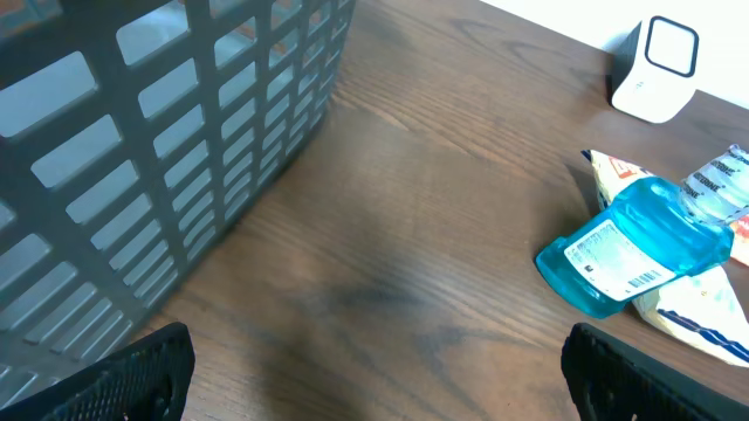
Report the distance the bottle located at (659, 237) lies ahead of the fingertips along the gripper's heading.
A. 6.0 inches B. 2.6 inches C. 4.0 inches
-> A. 6.0 inches
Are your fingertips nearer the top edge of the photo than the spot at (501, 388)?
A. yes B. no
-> A. yes
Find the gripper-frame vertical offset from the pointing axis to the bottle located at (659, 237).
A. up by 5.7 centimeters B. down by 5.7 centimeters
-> B. down by 5.7 centimeters
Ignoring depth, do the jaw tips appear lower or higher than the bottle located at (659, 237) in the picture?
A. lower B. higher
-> A. lower
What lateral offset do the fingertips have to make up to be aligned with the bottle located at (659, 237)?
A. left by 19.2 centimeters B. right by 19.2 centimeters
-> B. right by 19.2 centimeters
